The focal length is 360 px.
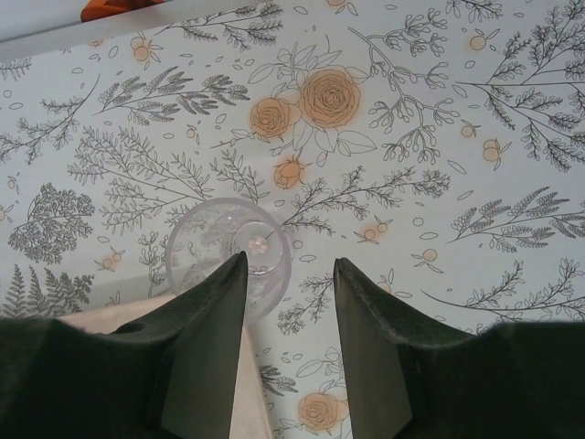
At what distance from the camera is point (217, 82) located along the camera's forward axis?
0.803ft

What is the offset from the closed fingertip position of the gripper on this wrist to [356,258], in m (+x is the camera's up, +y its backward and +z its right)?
(-0.007, -0.087, 0.043)

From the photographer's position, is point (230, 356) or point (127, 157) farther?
point (127, 157)

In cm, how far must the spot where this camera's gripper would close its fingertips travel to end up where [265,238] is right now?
9.2

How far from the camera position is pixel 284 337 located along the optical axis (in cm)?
24.5

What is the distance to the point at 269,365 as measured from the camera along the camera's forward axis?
0.810 feet

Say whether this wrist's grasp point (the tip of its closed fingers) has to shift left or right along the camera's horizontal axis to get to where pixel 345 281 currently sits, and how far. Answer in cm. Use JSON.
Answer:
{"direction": "right", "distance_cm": 1.8}

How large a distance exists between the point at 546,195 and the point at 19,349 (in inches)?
10.31

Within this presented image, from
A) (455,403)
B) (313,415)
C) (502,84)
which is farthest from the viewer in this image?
(313,415)

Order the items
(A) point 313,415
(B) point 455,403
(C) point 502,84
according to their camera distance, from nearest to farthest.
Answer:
(B) point 455,403, (C) point 502,84, (A) point 313,415

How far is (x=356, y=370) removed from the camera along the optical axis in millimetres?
90

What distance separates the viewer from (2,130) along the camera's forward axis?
0.27 m

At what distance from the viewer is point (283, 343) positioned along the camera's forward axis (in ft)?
0.81

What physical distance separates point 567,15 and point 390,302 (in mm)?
233

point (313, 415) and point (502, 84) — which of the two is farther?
point (313, 415)

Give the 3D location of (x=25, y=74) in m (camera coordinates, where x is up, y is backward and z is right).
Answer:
(0.106, -0.264, -0.199)

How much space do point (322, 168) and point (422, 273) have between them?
94mm

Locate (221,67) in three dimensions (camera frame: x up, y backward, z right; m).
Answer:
(0.103, -0.244, -0.049)

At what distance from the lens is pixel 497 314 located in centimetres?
22.6

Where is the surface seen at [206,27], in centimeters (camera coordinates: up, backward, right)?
(13.0, -24.4, -6.0)

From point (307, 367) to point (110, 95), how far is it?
0.775ft

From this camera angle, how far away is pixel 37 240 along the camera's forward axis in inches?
10.54

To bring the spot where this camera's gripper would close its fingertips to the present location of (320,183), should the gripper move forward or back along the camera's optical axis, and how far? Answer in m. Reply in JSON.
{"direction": "forward", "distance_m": 0.089}

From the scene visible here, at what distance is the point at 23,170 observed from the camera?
0.27 meters

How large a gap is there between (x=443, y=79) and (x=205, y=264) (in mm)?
195

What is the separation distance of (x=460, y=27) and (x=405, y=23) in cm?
3.4

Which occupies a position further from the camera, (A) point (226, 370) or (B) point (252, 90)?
(B) point (252, 90)
